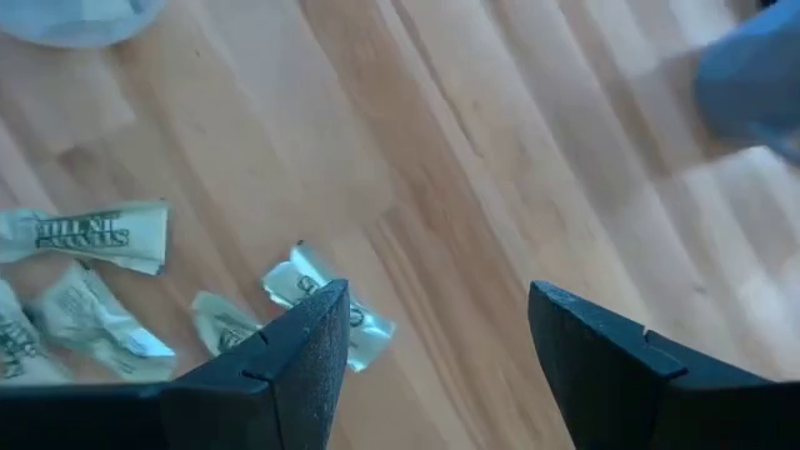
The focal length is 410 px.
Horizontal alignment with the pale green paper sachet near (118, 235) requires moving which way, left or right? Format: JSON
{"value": "left"}
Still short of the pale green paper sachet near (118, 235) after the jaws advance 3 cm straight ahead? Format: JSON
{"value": true}
